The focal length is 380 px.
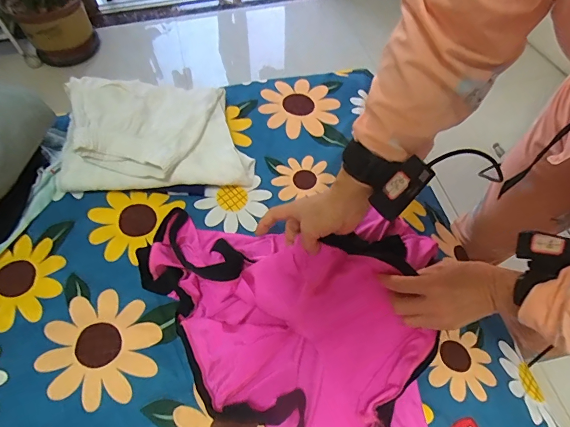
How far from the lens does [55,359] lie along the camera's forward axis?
1.694ft

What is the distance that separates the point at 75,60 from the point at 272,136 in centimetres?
155.1

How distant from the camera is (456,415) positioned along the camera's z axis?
0.485 metres

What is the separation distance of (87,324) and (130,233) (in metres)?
0.157

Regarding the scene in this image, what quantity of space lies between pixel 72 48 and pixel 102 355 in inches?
66.25

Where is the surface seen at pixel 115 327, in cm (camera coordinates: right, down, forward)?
(-24.6, 16.5, 54.1)

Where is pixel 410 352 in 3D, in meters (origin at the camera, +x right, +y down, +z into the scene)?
(0.158, 0.176, 0.474)

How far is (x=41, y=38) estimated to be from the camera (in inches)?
61.68

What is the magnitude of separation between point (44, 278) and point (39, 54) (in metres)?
1.667

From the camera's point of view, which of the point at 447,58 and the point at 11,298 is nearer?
the point at 447,58

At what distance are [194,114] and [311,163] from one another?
0.227 meters

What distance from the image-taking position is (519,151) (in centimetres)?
59.9

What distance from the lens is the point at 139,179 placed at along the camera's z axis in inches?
24.53

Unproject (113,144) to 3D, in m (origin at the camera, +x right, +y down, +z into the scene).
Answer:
(-0.282, -0.114, 0.617)

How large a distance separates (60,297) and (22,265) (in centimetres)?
9.5

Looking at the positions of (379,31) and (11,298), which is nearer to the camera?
(11,298)

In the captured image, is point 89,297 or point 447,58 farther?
point 89,297

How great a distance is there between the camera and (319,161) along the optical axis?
0.688 meters

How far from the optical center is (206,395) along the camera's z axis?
45.2 centimetres

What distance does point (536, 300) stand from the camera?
0.365 meters

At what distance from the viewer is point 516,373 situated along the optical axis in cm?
55.0

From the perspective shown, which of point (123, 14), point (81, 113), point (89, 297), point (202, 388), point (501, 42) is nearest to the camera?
point (501, 42)

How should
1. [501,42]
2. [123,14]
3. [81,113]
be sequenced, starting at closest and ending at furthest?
[501,42] < [81,113] < [123,14]
